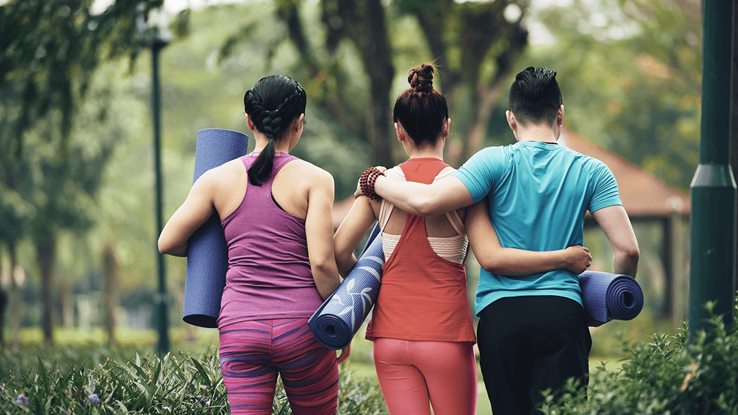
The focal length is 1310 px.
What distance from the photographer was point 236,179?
232 inches

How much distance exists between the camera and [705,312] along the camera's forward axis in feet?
17.3

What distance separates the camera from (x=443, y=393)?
216 inches

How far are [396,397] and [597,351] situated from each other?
817 inches

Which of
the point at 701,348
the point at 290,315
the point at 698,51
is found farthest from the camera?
the point at 698,51

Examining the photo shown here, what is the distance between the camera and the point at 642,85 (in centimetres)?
3869

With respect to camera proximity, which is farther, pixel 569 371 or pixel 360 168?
pixel 360 168

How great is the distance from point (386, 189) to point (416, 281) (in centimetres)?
41

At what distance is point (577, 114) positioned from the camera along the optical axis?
3878 cm

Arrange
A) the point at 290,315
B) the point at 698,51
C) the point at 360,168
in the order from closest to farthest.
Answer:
the point at 290,315
the point at 698,51
the point at 360,168

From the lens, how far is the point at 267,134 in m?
5.94

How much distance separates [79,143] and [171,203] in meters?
19.4

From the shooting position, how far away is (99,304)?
75000 millimetres

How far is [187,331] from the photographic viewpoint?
136ft

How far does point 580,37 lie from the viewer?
32906 mm

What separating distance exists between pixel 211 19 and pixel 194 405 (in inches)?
1306

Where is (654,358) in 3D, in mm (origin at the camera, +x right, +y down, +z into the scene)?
(1191, 629, 5484)

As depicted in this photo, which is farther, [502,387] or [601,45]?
[601,45]

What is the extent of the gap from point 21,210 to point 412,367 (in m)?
32.2

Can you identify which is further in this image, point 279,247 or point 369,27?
point 369,27

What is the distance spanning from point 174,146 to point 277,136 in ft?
180

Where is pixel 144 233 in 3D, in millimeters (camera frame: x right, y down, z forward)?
(-9032, 1066, 52906)

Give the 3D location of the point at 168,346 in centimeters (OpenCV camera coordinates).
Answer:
(-269, 187, 1766)
